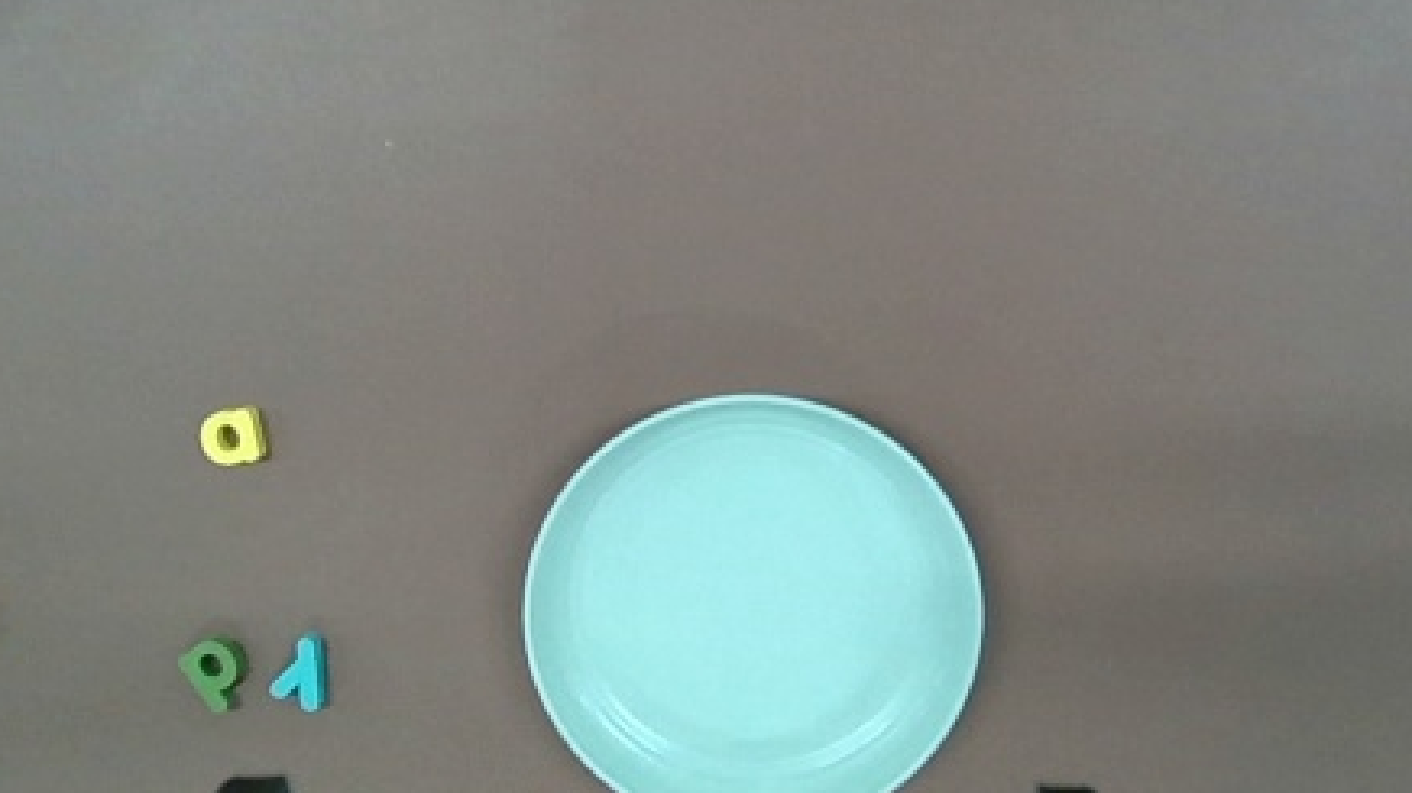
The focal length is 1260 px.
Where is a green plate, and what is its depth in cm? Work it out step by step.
Pixel: (752, 613)
Edges: (523, 616), (986, 616)
Apparent span = 986 - 523 = 463 px
Real span ≈ 20.0 cm
Depth = focal length × real span / apparent span = 1260 × 20.0 / 463 = 54.4 cm
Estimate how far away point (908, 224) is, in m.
0.539
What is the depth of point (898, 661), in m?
0.559
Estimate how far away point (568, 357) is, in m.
0.551
